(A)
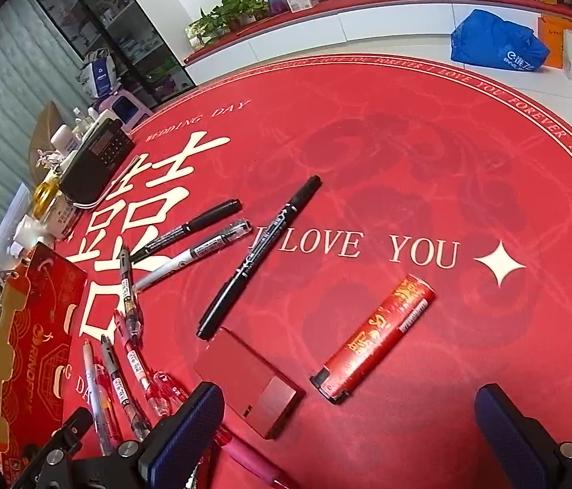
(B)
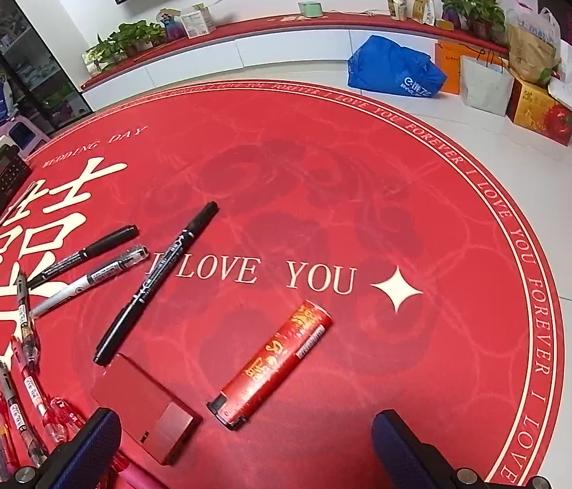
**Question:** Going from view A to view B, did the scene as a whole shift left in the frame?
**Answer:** Yes

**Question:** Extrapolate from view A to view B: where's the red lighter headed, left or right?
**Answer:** Left

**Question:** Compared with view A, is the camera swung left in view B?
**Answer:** No

